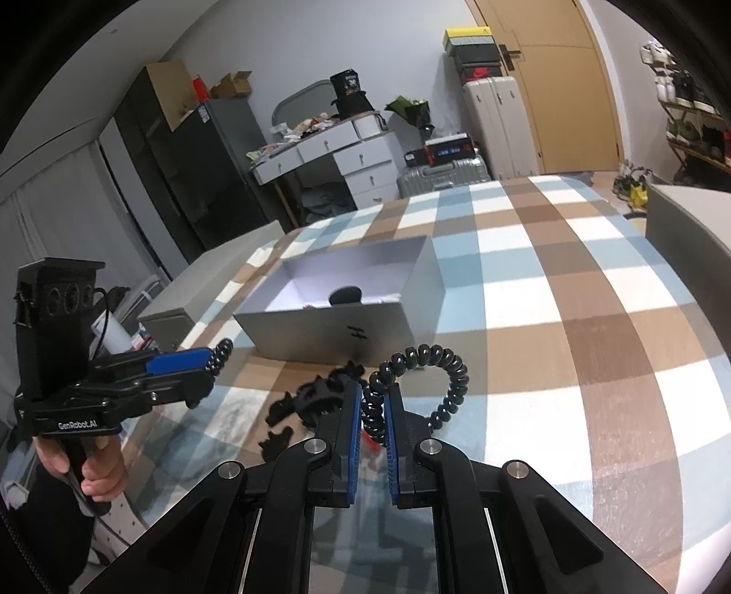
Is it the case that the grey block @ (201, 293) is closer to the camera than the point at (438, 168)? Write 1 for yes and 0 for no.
1
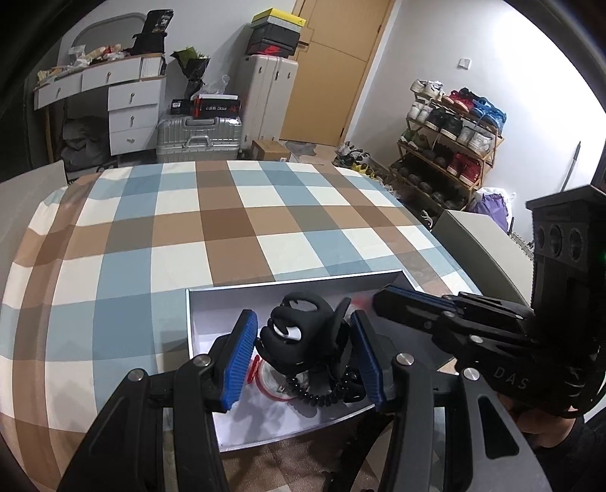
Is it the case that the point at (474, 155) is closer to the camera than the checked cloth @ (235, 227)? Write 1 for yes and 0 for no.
0
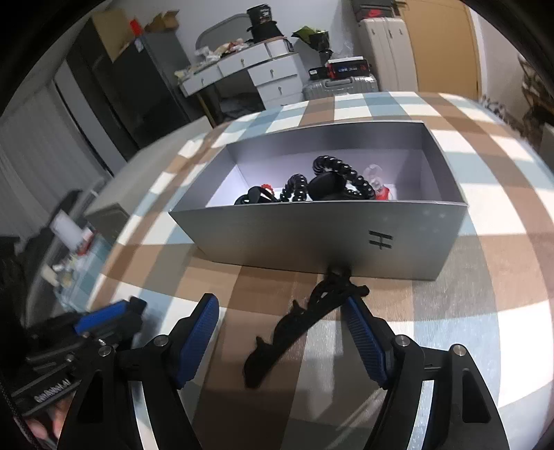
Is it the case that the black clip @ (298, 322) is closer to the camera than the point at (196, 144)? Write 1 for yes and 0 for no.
1
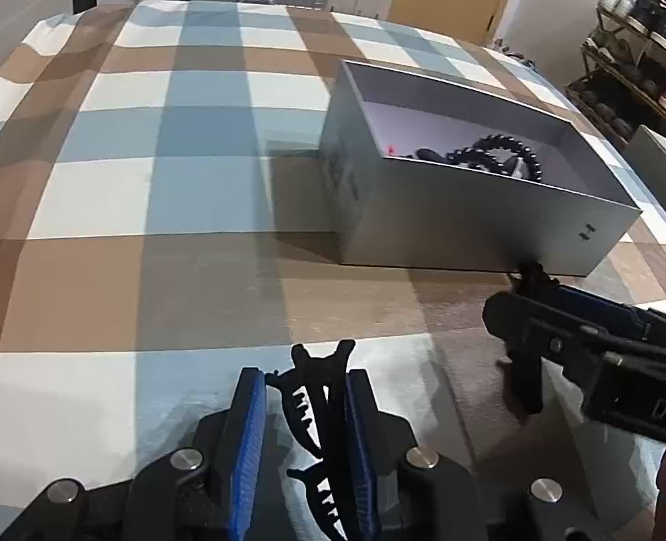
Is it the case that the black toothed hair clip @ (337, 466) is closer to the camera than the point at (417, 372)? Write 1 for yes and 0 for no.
1
